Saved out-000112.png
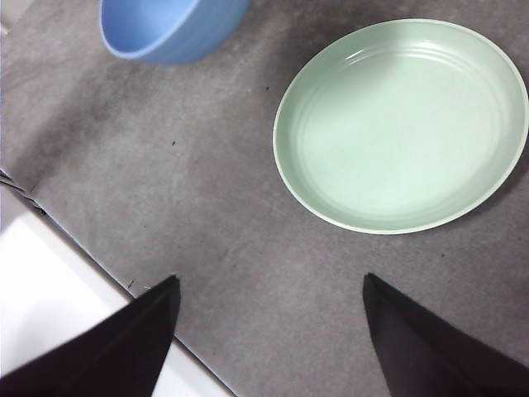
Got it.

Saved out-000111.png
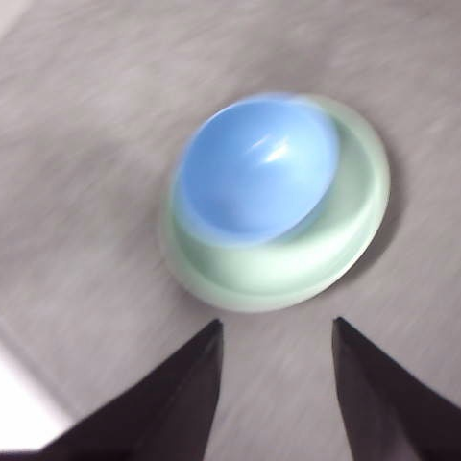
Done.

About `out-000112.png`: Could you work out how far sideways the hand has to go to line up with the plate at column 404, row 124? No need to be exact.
The lateral move that lines the hand up with the plate at column 404, row 124 is 12 cm right.
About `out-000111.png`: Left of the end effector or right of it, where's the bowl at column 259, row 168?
Aligning the TCP with the bowl at column 259, row 168 requires a shift to the left.
